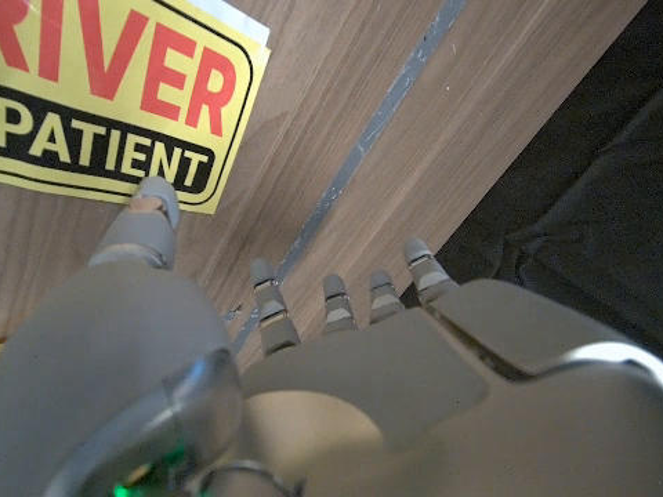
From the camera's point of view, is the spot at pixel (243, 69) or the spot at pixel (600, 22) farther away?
Probably the spot at pixel (600, 22).

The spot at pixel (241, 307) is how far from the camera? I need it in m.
I'd estimate 0.287 meters.

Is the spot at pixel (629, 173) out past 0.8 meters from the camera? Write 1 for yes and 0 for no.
0

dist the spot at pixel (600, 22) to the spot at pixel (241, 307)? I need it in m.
Around 0.454 meters, point to point.

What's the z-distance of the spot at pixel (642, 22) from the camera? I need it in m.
Roughly 0.390 meters.

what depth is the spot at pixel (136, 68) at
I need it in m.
Close to 0.140 meters.

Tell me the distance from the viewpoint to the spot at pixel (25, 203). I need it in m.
Depth: 0.139 meters.

